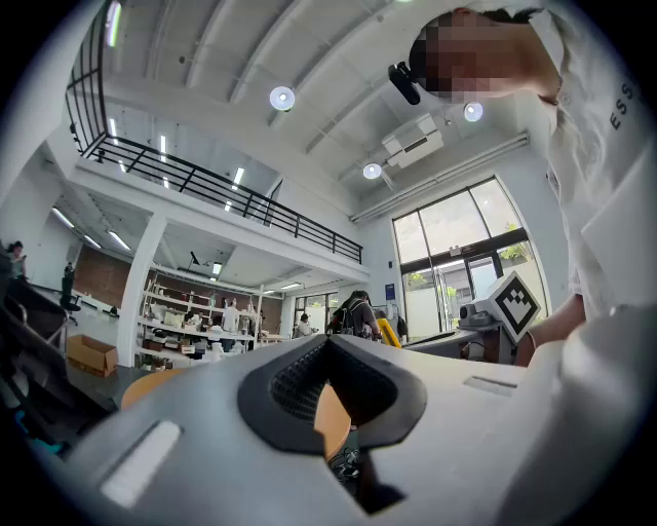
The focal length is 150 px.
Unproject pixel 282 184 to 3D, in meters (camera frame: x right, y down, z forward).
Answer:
(-1.171, -1.953, 3.656)

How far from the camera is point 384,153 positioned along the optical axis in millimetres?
3746

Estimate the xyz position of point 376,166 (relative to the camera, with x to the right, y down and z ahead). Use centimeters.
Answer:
(120.0, -236.5, 347.9)

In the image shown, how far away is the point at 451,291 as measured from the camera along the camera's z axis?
10.275ft

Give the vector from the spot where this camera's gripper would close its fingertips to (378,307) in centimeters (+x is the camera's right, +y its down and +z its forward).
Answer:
(133.6, 122.5, 388.8)

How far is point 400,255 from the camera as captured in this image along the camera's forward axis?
425.5 centimetres

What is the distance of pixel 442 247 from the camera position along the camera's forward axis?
3.439 m

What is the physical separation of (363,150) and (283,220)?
309.9 centimetres

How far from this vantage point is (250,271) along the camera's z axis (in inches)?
171.60

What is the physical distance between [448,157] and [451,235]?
2256 millimetres

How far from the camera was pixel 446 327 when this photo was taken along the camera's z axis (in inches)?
116.18

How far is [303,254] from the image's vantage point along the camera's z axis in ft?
10.551

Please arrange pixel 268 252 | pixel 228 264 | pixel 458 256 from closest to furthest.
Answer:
pixel 268 252 < pixel 458 256 < pixel 228 264

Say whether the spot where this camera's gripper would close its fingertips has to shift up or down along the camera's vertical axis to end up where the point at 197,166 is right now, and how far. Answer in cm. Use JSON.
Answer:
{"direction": "up", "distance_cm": 179.7}

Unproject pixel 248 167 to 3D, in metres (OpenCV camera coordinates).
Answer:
(-2.447, -2.852, 4.053)

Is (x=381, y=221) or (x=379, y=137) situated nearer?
(x=379, y=137)

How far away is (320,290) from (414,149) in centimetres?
529.0

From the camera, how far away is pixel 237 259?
353.0cm

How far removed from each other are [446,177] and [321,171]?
3.622 metres

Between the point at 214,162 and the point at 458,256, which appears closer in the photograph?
the point at 458,256

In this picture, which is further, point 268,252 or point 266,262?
point 266,262

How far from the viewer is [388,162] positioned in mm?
3535

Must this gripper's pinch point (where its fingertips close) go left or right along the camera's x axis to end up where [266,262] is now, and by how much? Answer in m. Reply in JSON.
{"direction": "left", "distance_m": 1.547}

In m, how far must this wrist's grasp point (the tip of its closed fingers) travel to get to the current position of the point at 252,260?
3.958

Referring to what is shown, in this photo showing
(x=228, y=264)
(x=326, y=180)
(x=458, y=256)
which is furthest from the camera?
(x=326, y=180)

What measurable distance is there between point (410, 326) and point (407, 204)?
3.458 m

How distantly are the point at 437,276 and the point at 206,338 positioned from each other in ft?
23.523
